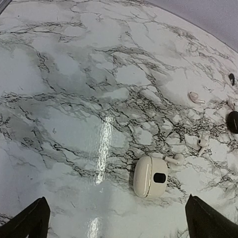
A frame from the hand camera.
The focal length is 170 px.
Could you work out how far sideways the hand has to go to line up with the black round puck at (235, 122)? right 24.0 centimeters
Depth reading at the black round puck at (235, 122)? 28.1 centimeters
